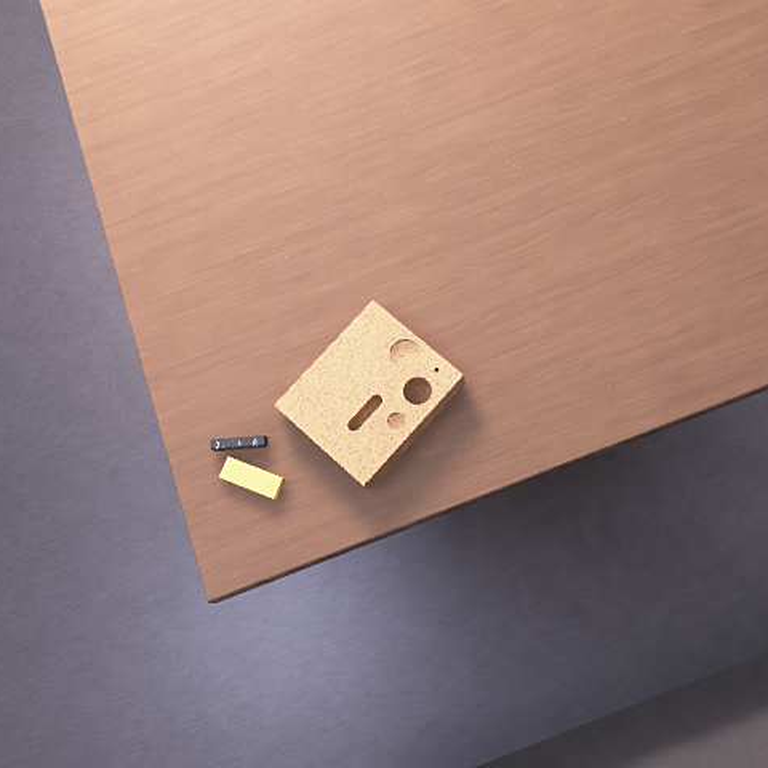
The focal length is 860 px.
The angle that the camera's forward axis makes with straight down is 18 degrees.
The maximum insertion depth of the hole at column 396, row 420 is 7 mm.
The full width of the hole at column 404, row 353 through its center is 37 mm.
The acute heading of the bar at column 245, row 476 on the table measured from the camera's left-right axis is 23 degrees.
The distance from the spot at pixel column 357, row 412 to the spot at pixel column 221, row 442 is 170 mm.
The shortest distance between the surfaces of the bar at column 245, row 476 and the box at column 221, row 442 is 10 mm.
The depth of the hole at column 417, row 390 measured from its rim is 34 mm.
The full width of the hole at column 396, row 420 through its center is 20 mm.
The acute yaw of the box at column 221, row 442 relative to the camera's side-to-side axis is 2 degrees.
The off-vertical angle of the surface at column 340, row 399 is 90 degrees.
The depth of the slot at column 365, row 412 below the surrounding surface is 22 mm.
